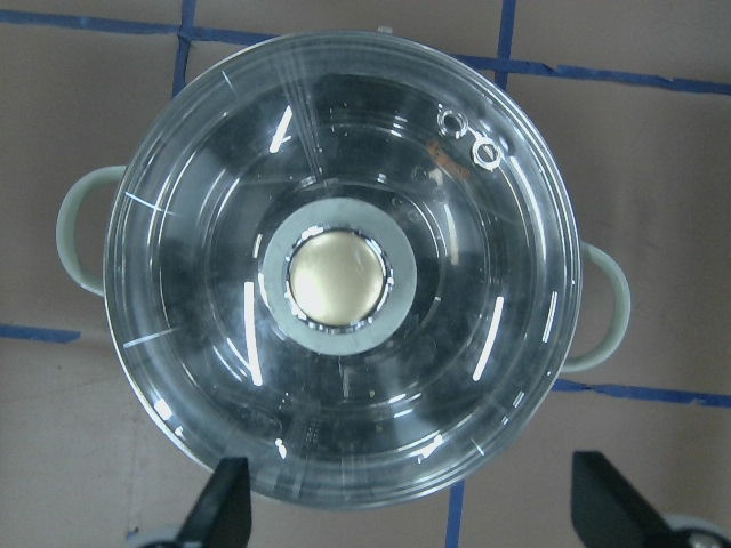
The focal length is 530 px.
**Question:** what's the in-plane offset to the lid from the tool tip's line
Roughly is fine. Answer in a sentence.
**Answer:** Move 1 inch left and 2 inches up.

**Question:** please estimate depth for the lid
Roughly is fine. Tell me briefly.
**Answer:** 8 inches or so.

